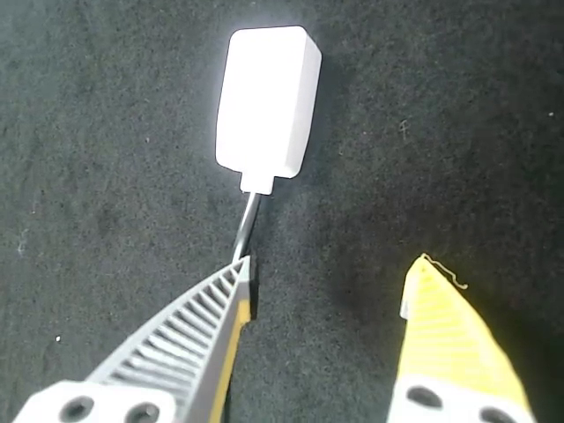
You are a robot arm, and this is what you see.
The true length of the white corded block, not its pixel size, is 5.7 centimeters.
Looking through the camera, the white corded block is about 13.7 centimeters away.
The white corded block measures 3.4 centimeters across.
